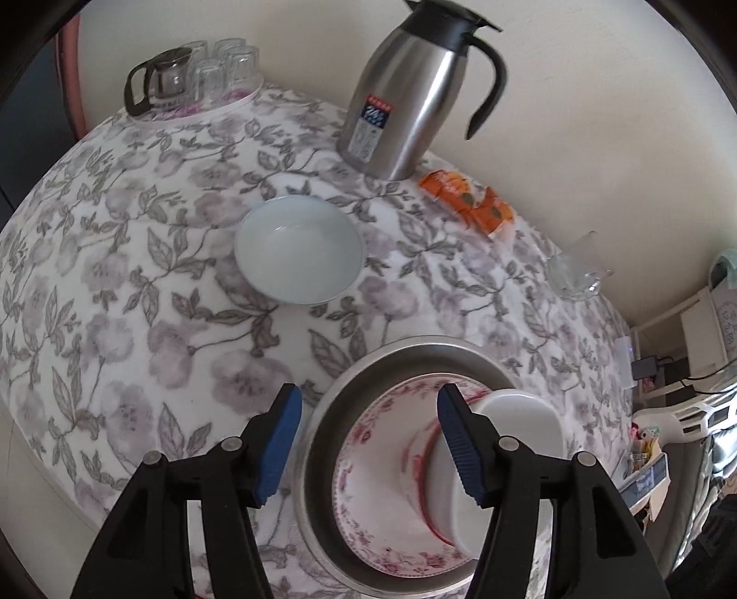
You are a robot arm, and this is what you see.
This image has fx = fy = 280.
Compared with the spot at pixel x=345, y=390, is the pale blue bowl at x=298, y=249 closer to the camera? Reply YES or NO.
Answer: NO.
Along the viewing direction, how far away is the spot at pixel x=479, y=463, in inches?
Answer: 2.8in, roughly.
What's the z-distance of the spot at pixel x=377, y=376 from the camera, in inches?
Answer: 8.0in or so.
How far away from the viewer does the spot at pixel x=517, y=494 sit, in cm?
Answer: The spot at pixel x=517, y=494 sits about 5.4cm away.
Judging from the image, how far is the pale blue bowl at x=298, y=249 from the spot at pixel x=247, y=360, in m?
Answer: They're about 0.114m apart.
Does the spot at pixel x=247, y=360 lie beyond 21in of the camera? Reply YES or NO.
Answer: NO.
